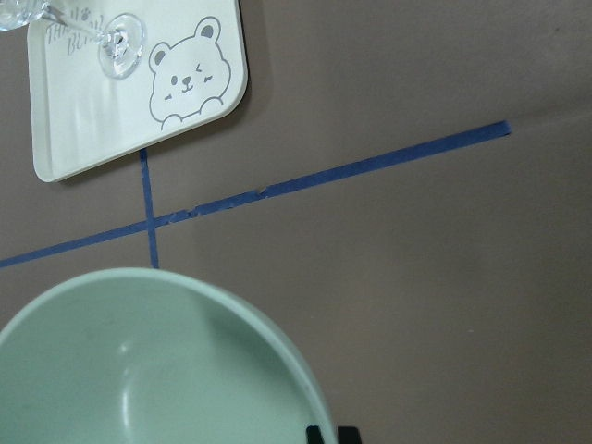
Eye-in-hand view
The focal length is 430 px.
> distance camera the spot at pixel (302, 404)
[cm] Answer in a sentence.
The range from the camera to the spot at pixel (302, 404) is 18.4 centimetres.
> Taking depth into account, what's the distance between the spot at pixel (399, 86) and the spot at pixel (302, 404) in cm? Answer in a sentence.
The 3D distance between the spot at pixel (399, 86) and the spot at pixel (302, 404) comes to 22.6 centimetres.
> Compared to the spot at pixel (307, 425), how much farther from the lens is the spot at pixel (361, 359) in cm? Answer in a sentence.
Measured from the camera, the spot at pixel (361, 359) sits behind the spot at pixel (307, 425) by 12.8 centimetres.
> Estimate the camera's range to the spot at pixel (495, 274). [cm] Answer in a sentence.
The picture puts the spot at pixel (495, 274) at a depth of 27.1 centimetres.
